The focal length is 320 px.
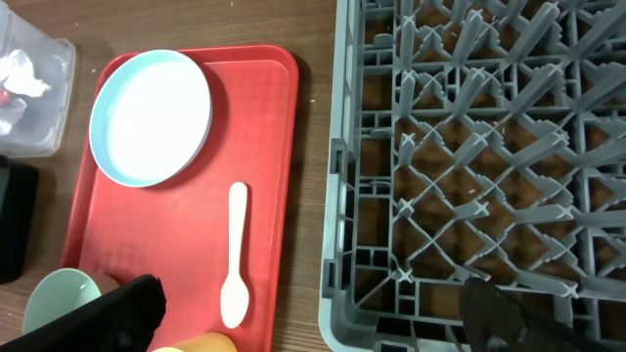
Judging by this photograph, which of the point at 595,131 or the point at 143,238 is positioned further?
the point at 143,238

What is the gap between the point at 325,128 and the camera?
0.366 meters

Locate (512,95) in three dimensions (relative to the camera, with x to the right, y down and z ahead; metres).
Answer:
(0.199, -0.079, 0.310)

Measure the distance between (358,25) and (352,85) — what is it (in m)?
0.090

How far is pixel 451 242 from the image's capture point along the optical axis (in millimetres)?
307

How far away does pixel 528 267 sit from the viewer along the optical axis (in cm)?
28.8

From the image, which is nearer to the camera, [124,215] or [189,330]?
[189,330]

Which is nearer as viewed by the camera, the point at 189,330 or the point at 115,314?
the point at 115,314

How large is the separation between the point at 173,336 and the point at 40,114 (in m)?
0.381

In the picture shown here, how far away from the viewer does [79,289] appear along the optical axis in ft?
1.276

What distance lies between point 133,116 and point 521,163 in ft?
1.520

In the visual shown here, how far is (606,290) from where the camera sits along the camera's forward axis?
24.8cm

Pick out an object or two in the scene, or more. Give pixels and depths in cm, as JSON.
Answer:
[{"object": "plate", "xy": [152, 116], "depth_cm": 42.4}]

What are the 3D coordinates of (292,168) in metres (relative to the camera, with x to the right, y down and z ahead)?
(-0.019, -0.008, 0.367)

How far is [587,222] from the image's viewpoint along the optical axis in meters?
0.271

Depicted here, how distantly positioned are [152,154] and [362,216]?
0.283 m

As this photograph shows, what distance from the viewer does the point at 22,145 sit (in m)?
0.455

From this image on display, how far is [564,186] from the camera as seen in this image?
27.9 centimetres
